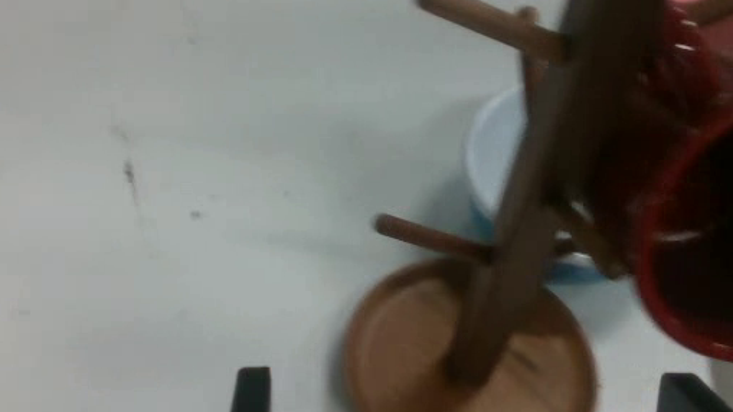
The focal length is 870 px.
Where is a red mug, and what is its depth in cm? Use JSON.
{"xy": [684, 258], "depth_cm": 36.8}
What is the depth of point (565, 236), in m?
0.376
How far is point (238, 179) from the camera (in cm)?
59.4
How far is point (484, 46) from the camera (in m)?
0.669
